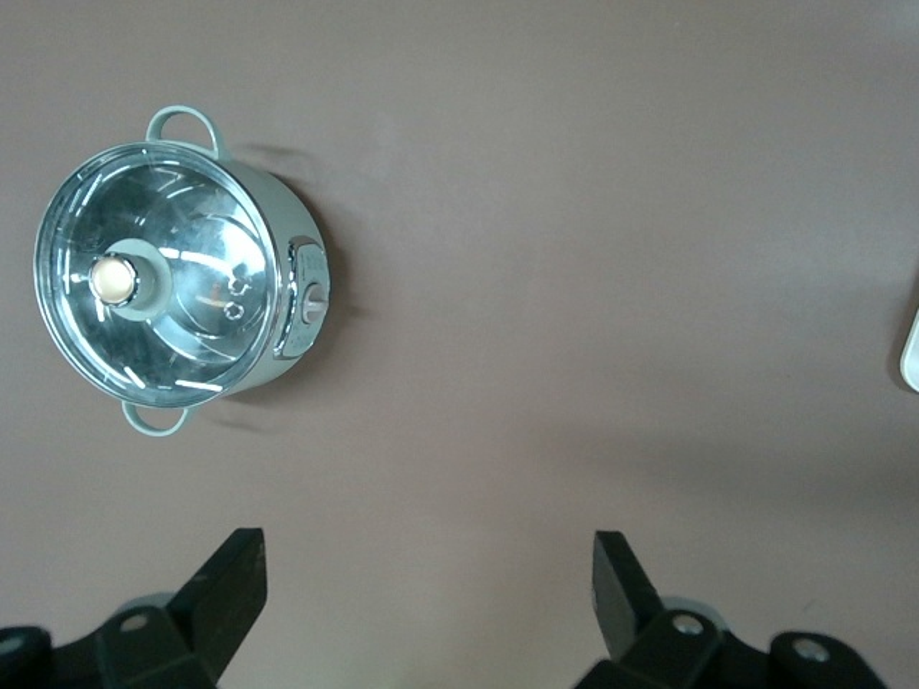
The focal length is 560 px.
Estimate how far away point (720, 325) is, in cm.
57.9
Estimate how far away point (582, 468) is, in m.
0.619
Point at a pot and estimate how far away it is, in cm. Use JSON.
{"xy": [170, 330], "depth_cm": 56.9}
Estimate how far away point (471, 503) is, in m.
0.641
